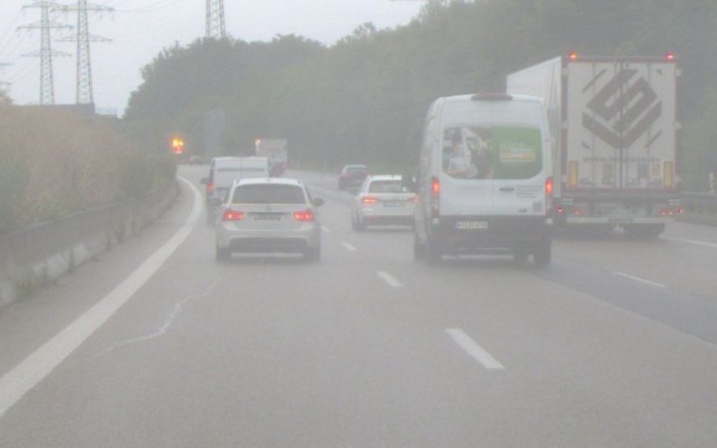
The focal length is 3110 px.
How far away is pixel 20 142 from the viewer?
132 ft

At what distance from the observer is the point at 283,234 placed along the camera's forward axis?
5034cm

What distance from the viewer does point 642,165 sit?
66.3 meters

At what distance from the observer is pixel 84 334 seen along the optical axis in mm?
28011
